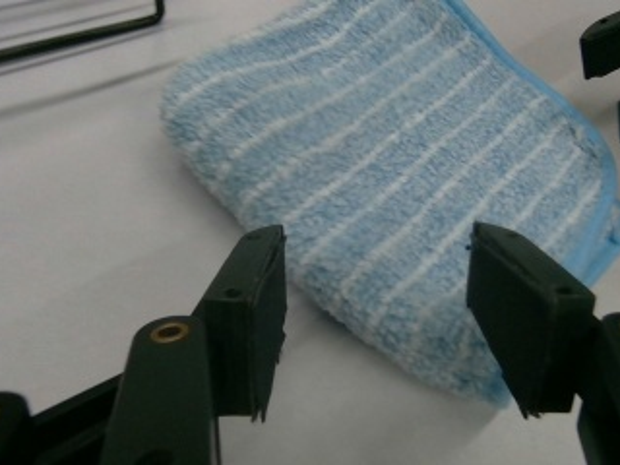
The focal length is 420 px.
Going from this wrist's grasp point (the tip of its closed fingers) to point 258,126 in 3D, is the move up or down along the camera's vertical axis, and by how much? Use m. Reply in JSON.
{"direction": "up", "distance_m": 0.043}

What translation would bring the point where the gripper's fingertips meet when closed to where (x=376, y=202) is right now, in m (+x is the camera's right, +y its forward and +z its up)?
(0.006, 0.029, 0.018)

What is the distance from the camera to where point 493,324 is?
8.7 centimetres

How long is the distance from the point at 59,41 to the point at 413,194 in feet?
0.52

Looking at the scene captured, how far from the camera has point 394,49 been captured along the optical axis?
17.5 cm

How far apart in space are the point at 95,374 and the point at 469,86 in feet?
0.56

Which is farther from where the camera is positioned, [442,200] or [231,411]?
[442,200]

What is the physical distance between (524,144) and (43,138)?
18.4 cm

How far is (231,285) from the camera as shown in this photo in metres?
0.07

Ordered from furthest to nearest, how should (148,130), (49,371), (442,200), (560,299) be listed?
(148,130) > (442,200) > (49,371) > (560,299)

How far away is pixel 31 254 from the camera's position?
0.456 ft

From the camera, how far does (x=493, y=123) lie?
0.17 meters

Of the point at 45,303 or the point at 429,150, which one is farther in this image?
the point at 429,150

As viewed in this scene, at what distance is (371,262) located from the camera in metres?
0.13

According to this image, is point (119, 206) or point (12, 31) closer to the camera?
point (119, 206)

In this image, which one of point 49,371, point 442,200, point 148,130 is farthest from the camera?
point 148,130

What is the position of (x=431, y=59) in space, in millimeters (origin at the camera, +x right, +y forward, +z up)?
(51, 175, 74)

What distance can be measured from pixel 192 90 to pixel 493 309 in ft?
0.38

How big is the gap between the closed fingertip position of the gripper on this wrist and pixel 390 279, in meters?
0.02

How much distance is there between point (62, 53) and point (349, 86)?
0.12 metres

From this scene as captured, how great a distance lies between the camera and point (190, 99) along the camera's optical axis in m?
0.14

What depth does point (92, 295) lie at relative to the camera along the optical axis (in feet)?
0.44

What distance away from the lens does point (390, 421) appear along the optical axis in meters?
0.13

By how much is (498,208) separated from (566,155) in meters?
0.05

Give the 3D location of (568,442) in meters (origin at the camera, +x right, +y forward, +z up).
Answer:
(0.085, 0.132, -0.069)

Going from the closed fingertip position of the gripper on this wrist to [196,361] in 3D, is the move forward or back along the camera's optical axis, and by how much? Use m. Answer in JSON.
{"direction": "back", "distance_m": 0.051}

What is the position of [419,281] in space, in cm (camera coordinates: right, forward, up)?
(3.4, 13.0, -1.5)
